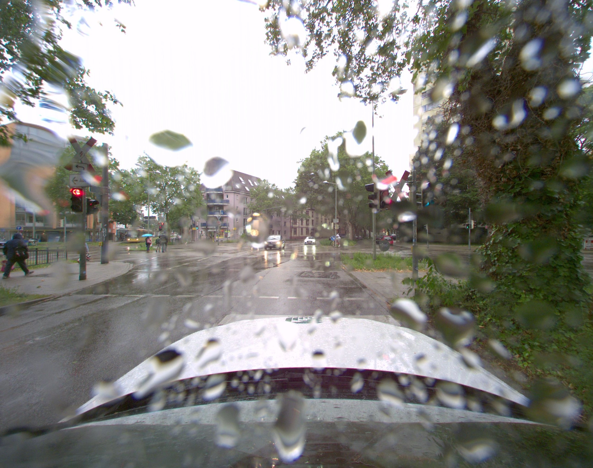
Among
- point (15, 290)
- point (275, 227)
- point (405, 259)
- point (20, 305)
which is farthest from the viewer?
point (275, 227)

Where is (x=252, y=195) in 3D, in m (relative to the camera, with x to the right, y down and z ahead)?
(-11.92, -8.92, 54.52)

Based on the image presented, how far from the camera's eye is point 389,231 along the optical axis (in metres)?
7.17

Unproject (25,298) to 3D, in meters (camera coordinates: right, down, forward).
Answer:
(-6.58, 1.54, 5.30)

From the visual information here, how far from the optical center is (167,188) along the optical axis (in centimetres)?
3855

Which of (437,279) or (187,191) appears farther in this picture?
(187,191)

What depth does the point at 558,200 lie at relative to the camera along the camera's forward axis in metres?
22.6

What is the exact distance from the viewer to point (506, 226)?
35798 mm

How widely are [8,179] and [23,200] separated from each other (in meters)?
4.50

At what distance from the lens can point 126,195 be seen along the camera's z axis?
31.3 m

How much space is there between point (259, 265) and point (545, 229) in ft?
138

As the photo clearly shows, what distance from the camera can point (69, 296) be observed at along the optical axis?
563 centimetres

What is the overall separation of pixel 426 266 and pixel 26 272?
16.8 m

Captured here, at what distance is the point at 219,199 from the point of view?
2175 inches

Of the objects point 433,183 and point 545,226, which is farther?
point 545,226

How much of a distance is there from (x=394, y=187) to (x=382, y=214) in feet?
2.86

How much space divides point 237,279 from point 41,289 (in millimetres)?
5447

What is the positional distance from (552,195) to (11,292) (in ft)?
120

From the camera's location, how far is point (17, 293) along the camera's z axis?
17.7 ft

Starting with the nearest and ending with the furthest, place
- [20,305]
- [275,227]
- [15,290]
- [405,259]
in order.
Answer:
1. [20,305]
2. [15,290]
3. [405,259]
4. [275,227]

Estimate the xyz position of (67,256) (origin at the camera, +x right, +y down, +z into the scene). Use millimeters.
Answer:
(-13946, 1432, 13290)

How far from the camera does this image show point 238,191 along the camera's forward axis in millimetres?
54619

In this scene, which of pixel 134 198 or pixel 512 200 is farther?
pixel 134 198
